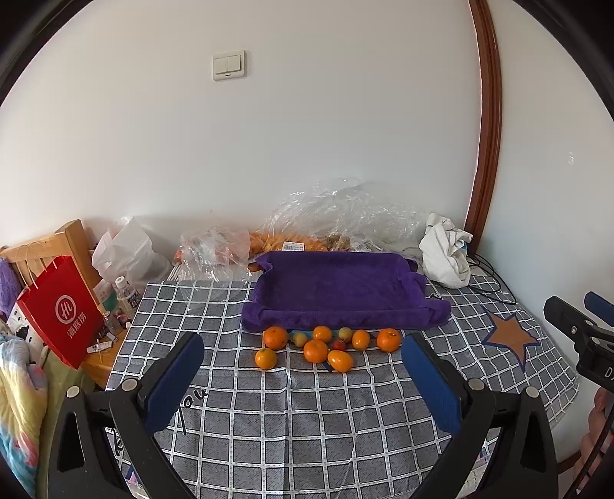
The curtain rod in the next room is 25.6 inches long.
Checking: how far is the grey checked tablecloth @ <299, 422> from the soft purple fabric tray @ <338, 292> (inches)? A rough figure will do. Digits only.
11
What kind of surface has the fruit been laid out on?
The fruit is on a table covered with a grey and white checked cloth.
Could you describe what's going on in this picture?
Two dark robot grippers reach in over a table by a pale wall, where a group of orange and other small round fruits sits in front of a purple fabric-covered object. Clear plastic bags and a crumpled white item lie towards the back, and a red bag stands off to the left.
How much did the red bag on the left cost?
I can't tell its price from the photo.
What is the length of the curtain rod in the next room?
25.6 inches
